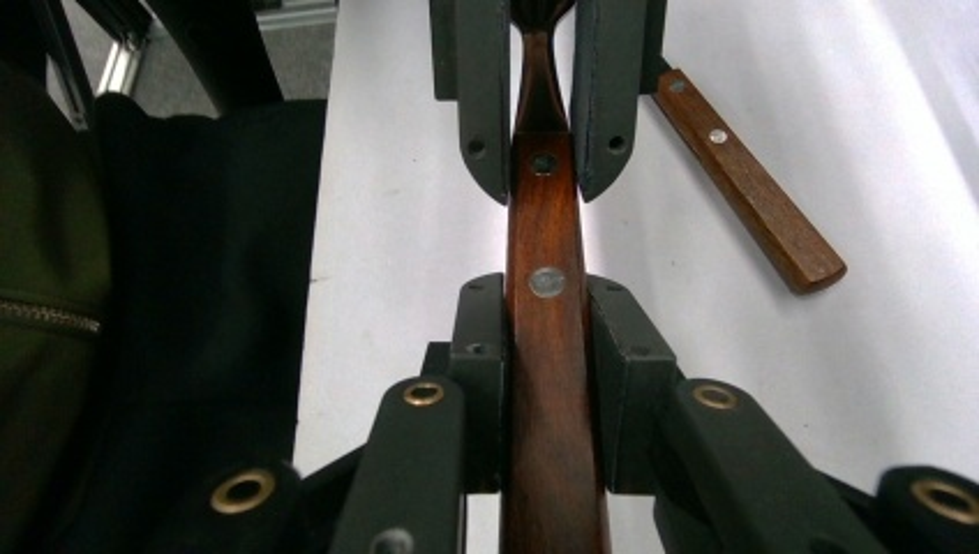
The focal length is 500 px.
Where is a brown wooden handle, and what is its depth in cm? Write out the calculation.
Location: (806, 261)
Endpoints: (726, 198), (763, 166)
Size in pixels = √((763 - 726)² + (198 - 166)²) = 49 px
Physical size ≈ 1.6 cm
Distance = focal length × physical size / size in pixels = 500 × 1.6 / 49 = 16.3 cm
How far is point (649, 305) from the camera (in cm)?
16.8
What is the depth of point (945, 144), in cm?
17.7
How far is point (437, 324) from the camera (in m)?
0.174
